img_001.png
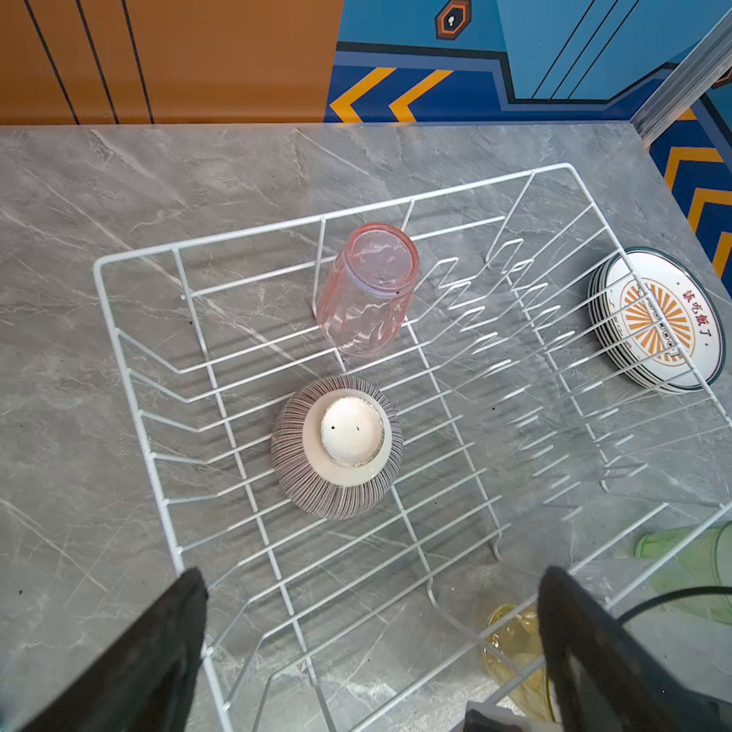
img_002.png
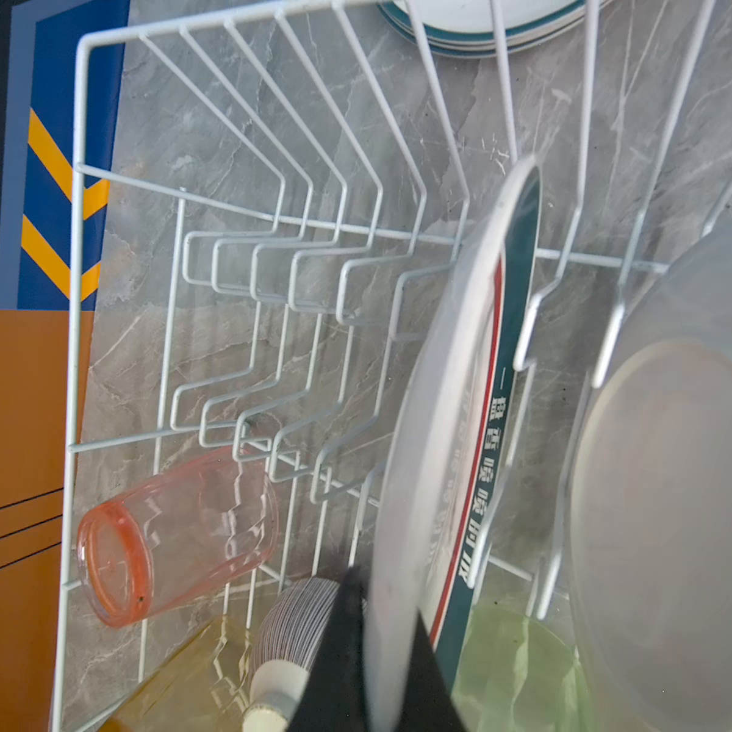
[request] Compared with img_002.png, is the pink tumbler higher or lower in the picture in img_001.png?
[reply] Higher
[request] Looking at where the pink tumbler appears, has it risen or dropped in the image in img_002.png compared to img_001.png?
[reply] Dropped
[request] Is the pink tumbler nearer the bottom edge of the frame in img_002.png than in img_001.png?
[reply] Yes
